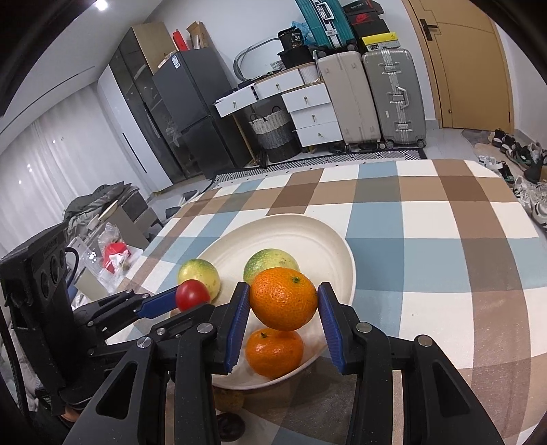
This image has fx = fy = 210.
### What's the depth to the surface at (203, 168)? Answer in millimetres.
2148 mm.

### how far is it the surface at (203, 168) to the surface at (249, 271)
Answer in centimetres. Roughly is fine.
230 cm.

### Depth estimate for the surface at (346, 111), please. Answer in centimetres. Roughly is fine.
124 cm.

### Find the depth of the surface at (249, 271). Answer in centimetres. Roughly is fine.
17 cm.

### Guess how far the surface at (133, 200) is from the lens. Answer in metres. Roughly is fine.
1.42 m.

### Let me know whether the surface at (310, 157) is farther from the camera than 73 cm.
Yes.

